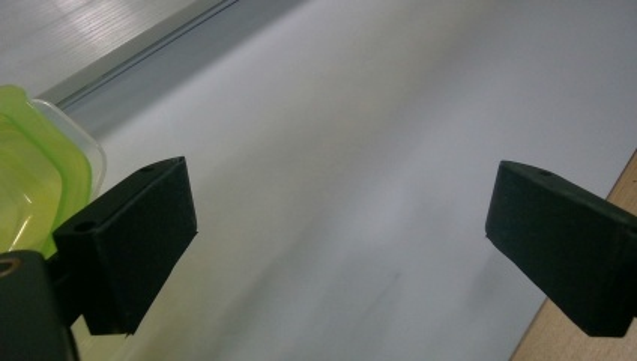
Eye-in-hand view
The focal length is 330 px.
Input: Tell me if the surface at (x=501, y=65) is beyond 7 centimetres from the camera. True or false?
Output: true
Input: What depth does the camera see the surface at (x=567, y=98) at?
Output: 16.7 centimetres, roughly.
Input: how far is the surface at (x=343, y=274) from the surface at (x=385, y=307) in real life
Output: approx 2.0 centimetres
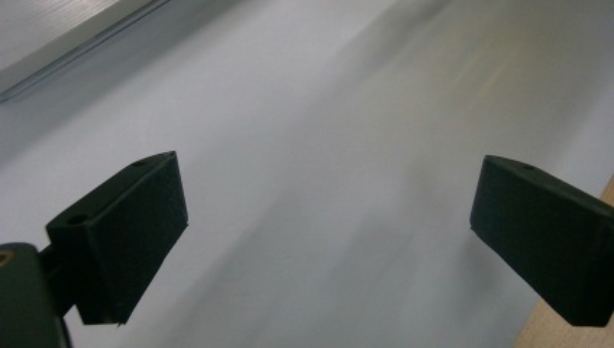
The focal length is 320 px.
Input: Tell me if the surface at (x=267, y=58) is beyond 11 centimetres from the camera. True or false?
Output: true
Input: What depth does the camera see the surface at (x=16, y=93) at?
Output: 17.1 centimetres, roughly.
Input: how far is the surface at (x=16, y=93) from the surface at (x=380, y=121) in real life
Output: approx 19.6 centimetres
